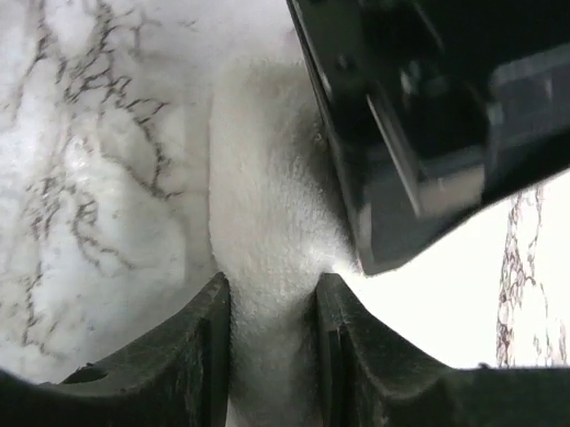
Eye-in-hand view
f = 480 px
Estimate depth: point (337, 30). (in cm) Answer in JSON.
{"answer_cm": 8}

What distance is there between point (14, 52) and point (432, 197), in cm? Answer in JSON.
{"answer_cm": 12}

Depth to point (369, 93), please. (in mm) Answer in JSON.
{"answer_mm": 71}

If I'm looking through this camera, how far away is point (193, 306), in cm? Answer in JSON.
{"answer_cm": 11}

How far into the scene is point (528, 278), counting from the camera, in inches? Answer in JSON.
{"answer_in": 10}

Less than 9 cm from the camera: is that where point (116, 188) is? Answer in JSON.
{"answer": false}

